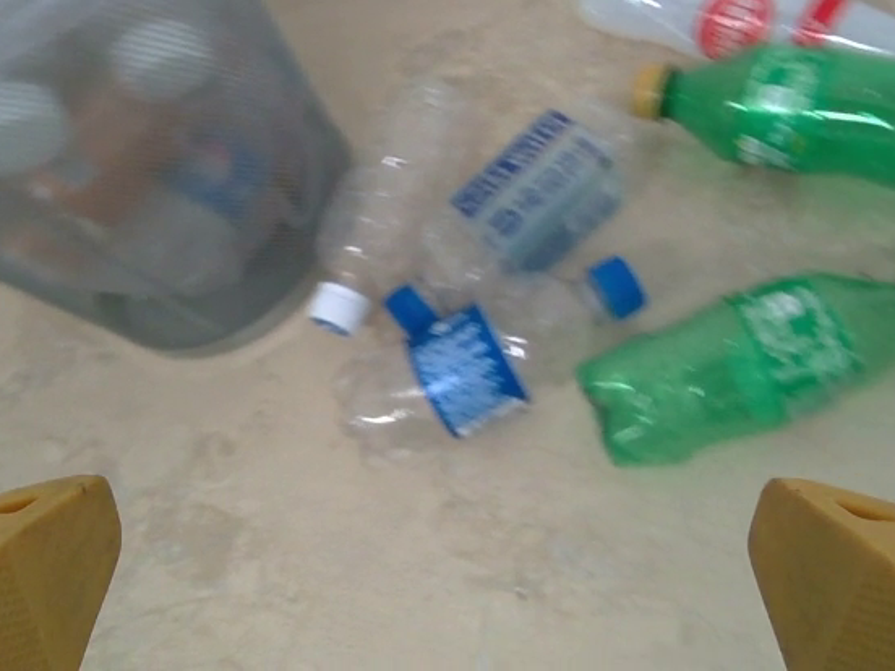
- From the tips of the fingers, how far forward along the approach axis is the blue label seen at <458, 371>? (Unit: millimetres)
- 172 millimetres
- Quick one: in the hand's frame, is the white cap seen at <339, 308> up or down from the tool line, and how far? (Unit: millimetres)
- down 101 millimetres
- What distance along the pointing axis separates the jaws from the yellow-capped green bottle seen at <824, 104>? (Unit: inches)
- 9.1 inches
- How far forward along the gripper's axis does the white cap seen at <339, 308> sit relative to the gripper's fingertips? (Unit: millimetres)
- 237 millimetres
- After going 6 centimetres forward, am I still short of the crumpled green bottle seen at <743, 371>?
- yes
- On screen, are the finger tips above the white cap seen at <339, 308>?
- no
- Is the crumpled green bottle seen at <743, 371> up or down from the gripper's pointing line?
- down
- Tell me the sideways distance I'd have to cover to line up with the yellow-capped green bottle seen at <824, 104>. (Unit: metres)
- right 0.178 metres
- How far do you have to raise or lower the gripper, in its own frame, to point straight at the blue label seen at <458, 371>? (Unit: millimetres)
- down 96 millimetres
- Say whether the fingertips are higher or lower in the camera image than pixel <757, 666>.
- higher
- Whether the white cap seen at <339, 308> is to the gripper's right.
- no
